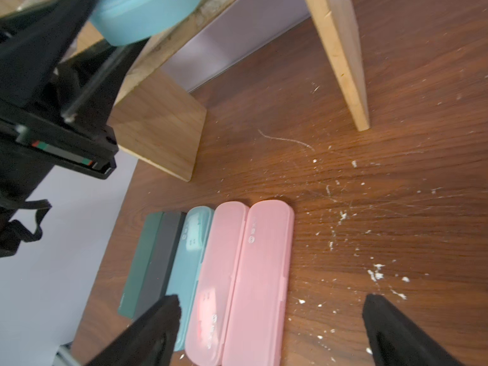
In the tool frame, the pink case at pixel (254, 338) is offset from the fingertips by 1.3 cm to the left, 17.9 cm down and 9.1 cm forward.
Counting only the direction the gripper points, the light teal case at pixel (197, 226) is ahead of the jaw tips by 26.4 cm.
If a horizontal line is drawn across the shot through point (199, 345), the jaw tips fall above it.
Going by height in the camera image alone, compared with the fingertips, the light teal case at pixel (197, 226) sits higher.
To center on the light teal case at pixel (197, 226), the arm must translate left.
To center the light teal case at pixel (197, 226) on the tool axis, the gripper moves 12.8 cm to the left and 15.3 cm down.
